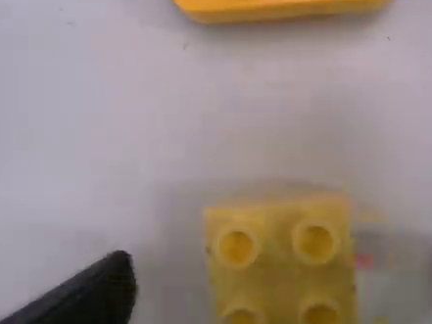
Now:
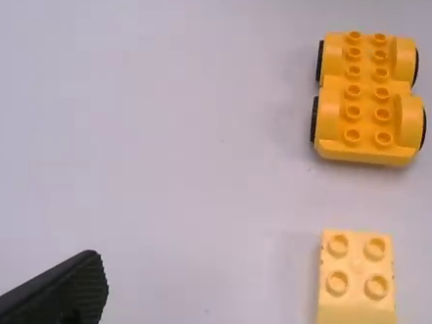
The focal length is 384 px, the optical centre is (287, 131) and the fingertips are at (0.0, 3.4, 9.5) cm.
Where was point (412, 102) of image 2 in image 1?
out of view
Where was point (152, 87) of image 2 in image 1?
out of view
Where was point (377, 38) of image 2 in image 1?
out of view
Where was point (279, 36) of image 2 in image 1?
out of view
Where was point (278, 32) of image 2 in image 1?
out of view
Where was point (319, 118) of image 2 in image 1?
out of view
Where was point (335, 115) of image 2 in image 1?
out of view
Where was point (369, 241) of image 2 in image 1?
[297, 236]
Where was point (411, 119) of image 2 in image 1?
out of view
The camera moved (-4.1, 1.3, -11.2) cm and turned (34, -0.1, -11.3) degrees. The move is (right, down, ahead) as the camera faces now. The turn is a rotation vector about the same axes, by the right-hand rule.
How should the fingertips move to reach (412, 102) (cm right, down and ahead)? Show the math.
Same point in image 1: out of view, so can't triangulate
Estimated depth ≈ 20.1 cm
Right of the camera = (x − centre x) × depth ÷ focal length = (412 − 287) × 20.1 ÷ 384 = 6.5 cm
Down from the camera = (y − centre y) × depth ÷ focal length = (102 − 131) × 20.1 ÷ 384 = -1.5 cm
Offset = (right, down, depth) − fingertips = (6.5, -1.5, 20.1) − (0.0, 3.4, 9.5) = (6.5, -4.9, 10.6) cm
Would closing now pinch that exact spot? no
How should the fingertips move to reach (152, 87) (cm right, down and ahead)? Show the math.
Same point in image 1: out of view, so can't triangulate
Estimated depth ≈ 25.2 cm
Right of the camera = (x − centre x) × depth ÷ focal length = (152 − 287) × 25.2 ÷ 384 = -8.9 cm
Down from the camera = (y − centre y) × depth ÷ focal length = (87 − 131) × 25.2 ÷ 384 = -2.9 cm
Offset = (right, down, depth) − fingertips = (-8.9, -2.9, 25.2) − (0.0, 3.4, 9.5) = (-8.9, -6.3, 15.7) cm
Would closing now pinch that exact spot? no
